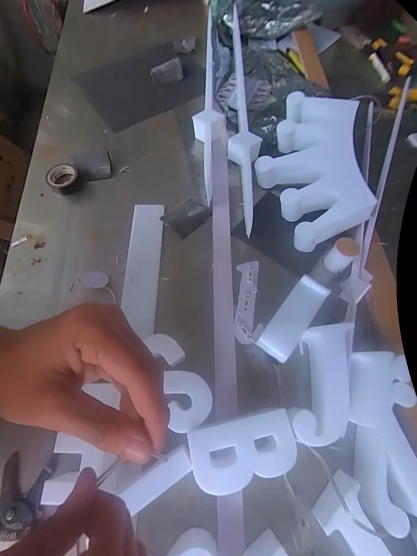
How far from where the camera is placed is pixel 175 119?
568mm

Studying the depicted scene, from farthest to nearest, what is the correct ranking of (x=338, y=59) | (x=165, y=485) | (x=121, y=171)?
1. (x=338, y=59)
2. (x=121, y=171)
3. (x=165, y=485)

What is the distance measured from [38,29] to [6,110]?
0.470 meters

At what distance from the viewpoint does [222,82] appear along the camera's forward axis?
590mm

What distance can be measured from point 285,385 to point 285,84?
62.8 centimetres

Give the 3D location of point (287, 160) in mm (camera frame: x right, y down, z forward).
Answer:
(129, -192, 440)

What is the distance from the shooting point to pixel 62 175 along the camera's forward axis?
49.6cm

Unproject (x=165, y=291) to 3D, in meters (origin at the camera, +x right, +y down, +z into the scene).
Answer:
(-0.064, 0.020, 0.408)

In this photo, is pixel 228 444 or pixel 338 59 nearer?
pixel 228 444

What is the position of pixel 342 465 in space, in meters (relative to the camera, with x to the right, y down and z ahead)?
(0.153, 0.214, 0.308)

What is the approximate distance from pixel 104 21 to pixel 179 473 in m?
1.156

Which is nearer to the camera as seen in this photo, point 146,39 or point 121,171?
point 121,171

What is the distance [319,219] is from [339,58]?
0.577 meters

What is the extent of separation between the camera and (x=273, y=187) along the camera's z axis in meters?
0.479

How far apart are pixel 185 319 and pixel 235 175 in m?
0.286

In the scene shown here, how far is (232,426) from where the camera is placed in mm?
288

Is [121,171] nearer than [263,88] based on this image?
Yes

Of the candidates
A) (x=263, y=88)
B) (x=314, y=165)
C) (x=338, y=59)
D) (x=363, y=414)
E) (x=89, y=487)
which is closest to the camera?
(x=89, y=487)

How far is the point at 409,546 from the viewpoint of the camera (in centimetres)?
27.6

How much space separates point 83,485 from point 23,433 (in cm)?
26.2

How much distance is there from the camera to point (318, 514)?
0.929 ft

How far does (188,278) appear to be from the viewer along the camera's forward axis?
411 mm

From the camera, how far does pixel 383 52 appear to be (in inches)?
25.22
